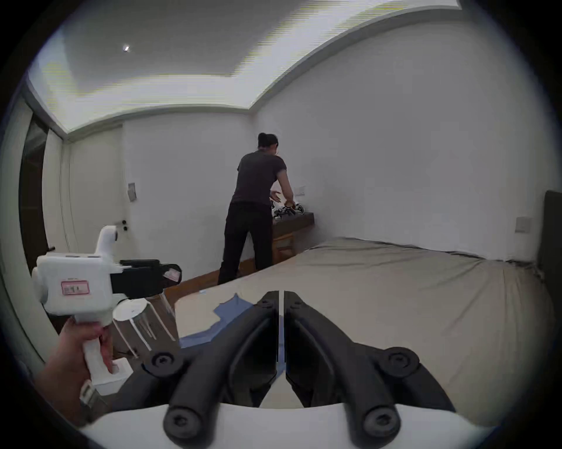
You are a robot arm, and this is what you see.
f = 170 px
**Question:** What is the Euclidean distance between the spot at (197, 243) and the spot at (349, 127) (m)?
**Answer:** 2.10

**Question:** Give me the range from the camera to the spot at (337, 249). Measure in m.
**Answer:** 1.28

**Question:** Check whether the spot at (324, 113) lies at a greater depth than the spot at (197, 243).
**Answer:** No

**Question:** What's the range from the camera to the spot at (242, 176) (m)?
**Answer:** 1.16

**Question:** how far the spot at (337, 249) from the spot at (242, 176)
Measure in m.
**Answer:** 0.93

